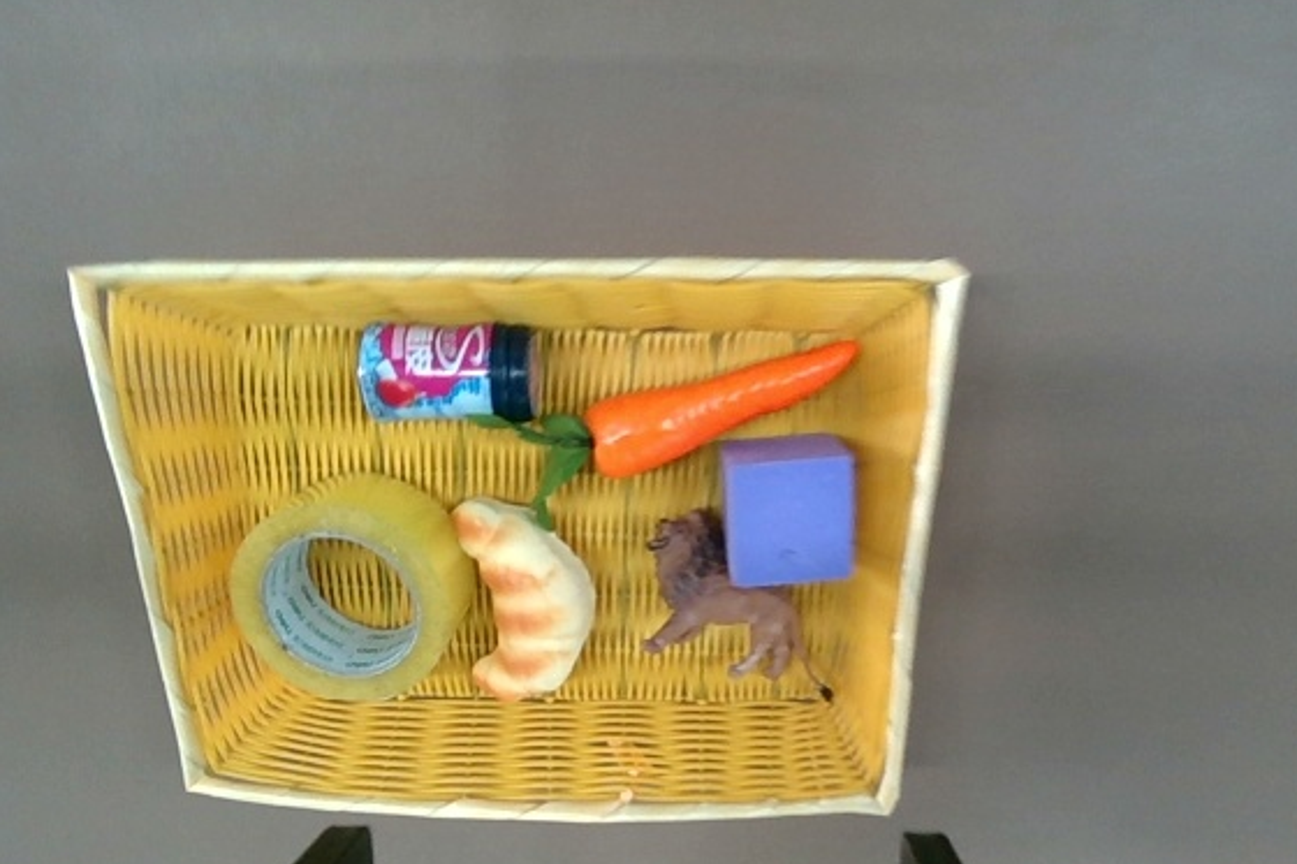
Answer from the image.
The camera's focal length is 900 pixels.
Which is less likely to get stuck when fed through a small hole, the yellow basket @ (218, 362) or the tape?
The tape
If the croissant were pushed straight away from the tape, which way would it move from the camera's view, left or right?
Right
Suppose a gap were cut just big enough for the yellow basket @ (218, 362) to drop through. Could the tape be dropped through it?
Yes
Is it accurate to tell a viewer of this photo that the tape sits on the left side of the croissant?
Yes
